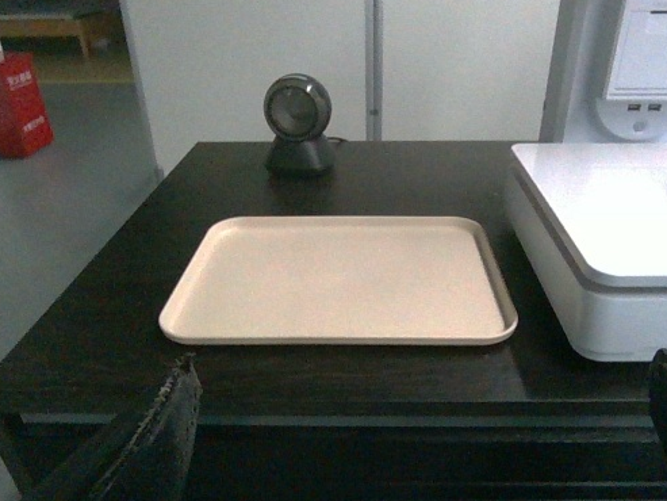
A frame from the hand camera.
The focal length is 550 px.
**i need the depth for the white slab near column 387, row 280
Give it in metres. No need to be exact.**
0.52

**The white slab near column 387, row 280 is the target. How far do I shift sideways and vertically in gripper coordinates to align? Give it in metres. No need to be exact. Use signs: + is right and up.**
(0.01, -0.21)

